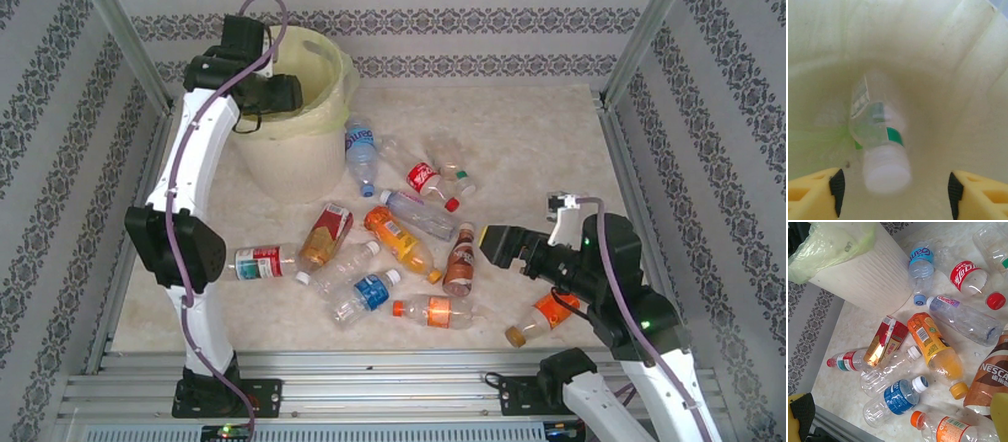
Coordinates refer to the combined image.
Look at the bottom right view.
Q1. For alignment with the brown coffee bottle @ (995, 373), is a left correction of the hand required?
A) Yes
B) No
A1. B

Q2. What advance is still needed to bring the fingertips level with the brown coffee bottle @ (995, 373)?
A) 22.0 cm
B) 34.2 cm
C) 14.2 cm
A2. C

